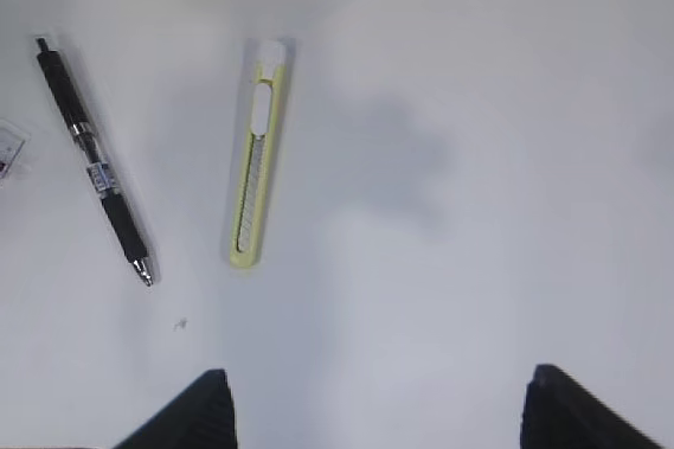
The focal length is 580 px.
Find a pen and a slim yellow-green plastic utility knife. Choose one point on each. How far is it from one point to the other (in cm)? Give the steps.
Pen: pixel (59, 82), depth: about 31.7 cm
Slim yellow-green plastic utility knife: pixel (273, 56), depth: about 32.0 cm
Offset across the image: about 11.6 cm
Depth offset = 32.0 - 31.7 = 0.3 cm
Total distance = sqrt(offset across the image^2 + depth offset^2) = sqrt(11.6^2 + 0.3^2) = 11.6 cm
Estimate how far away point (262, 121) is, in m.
0.320
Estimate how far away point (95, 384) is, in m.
0.338
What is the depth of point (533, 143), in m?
0.331
